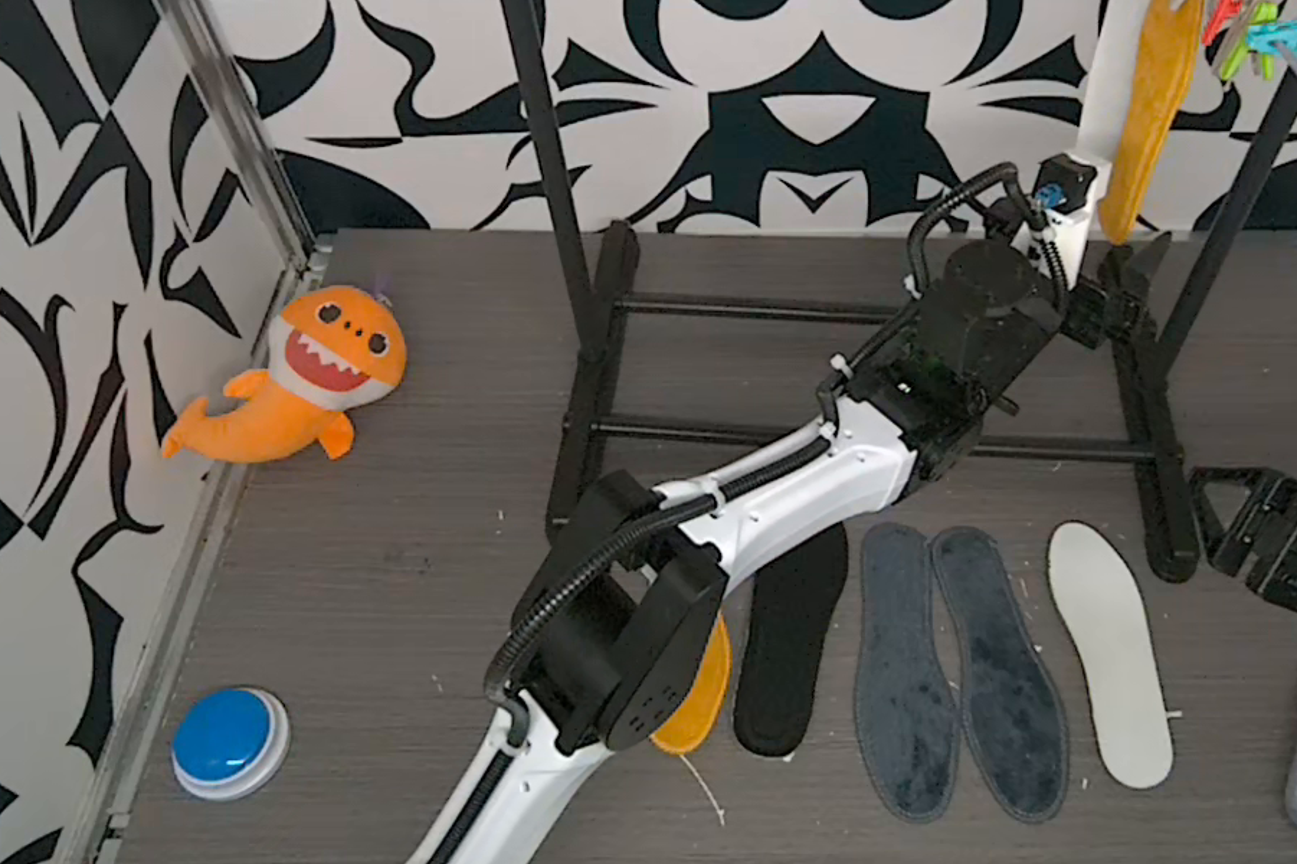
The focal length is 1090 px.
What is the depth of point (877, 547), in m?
0.991
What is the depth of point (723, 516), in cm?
59.2
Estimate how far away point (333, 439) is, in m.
1.041
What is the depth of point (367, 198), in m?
1.231
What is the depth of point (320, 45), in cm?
107.9
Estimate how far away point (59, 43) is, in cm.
87.0
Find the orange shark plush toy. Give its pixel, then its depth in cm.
(330, 349), 102.5 cm
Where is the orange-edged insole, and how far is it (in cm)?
(1099, 591), 96.0 cm
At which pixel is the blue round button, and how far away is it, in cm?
(235, 738), 86.3 cm
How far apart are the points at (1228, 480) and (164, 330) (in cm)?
90.8
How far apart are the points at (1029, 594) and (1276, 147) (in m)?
0.421
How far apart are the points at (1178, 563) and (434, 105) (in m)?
0.845
